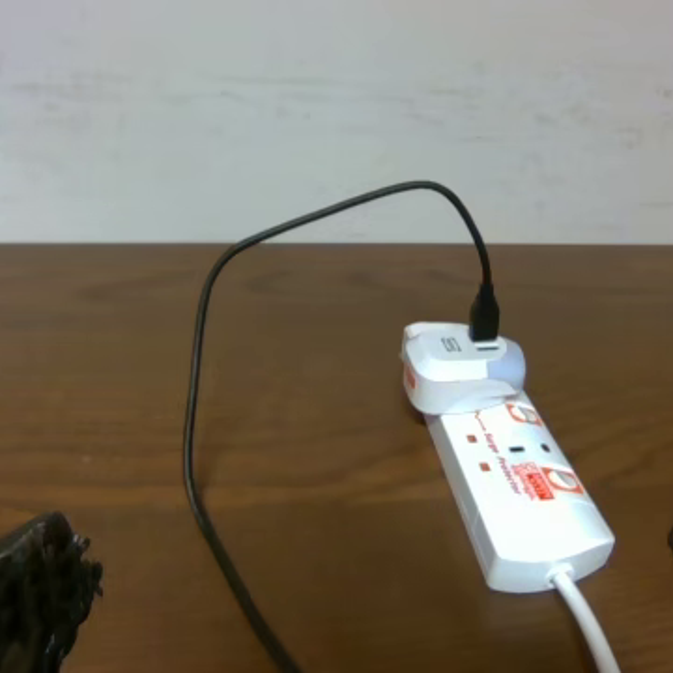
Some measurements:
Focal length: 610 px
Q: Could you work out how far sideways the hand needs to shift to line up with the white plastic socket @ (522,490) (centimeters)? Digits only. Use signs: + is right.
A: 7.8
Q: how far sideways is the thin black charger @ (193,374) from the tool tip
In centimeters, please. Digits only. Count right as positive.
A: -11.1
Q: how far ahead of the gripper tips is the thin black charger @ (193,374) along its axis
In centimeters, please. Digits only.
A: 26.9
Q: How far forward of the tool tip is the white plastic socket @ (522,490), along the tool axis (centimeters)? Digits only.
A: 17.2
